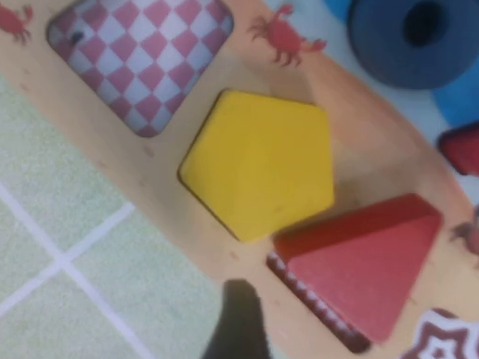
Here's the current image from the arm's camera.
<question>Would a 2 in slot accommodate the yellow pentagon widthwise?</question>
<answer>Yes</answer>
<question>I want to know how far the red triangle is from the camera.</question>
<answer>About 5.4 in</answer>
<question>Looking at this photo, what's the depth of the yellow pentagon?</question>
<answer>About 5.3 in</answer>
